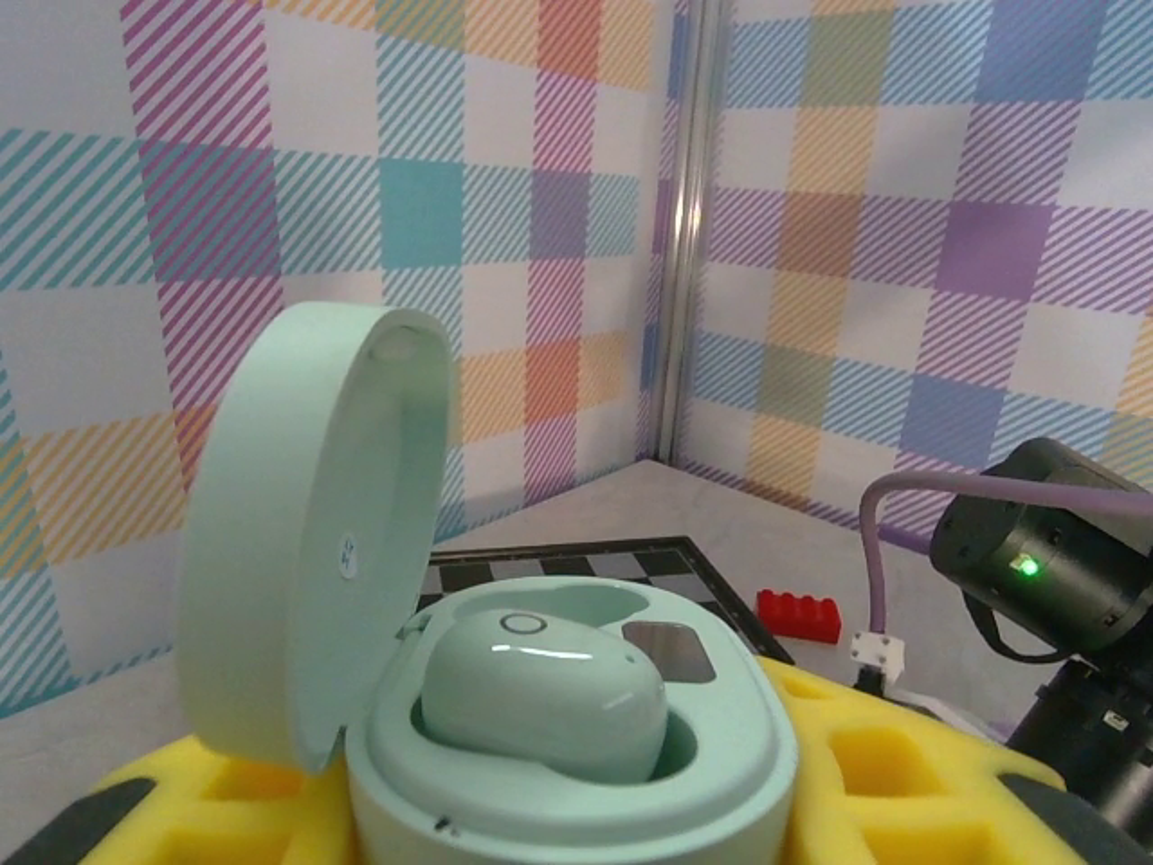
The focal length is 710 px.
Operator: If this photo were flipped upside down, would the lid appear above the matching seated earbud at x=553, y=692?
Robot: No
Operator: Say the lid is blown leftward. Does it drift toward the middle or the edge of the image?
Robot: The edge
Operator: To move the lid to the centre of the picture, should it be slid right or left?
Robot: Right
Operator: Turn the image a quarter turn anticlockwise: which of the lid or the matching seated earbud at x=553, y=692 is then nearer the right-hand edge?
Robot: The matching seated earbud
